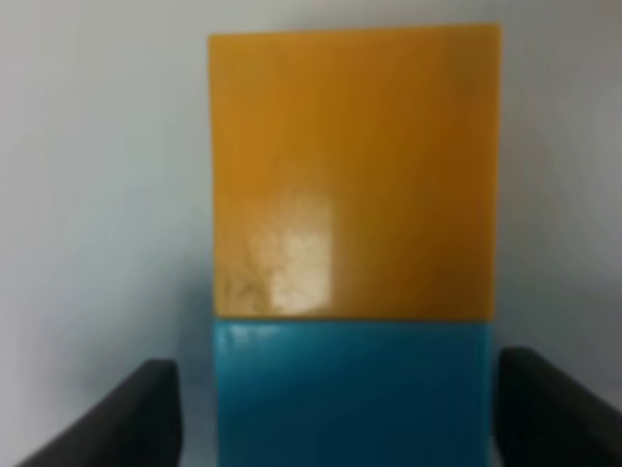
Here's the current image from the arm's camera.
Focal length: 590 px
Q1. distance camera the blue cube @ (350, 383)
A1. 0.095 m

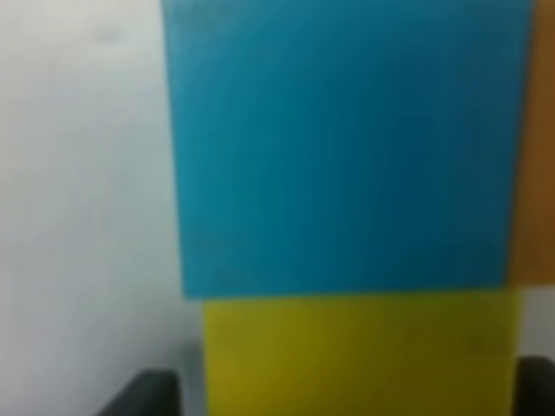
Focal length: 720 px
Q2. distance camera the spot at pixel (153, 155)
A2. 0.138 m

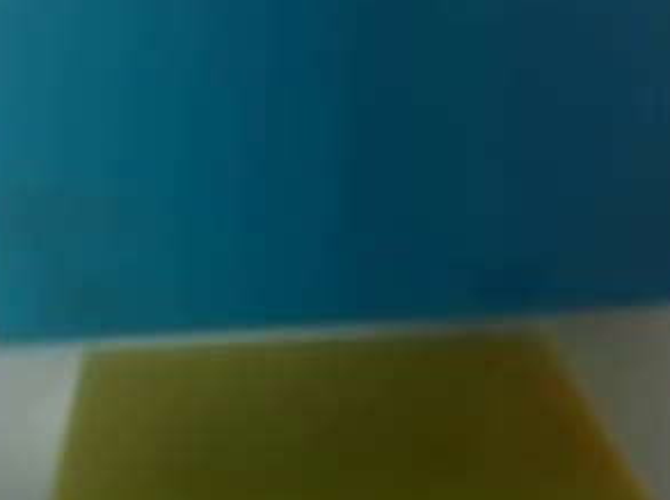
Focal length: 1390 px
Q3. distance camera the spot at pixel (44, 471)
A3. 0.128 m

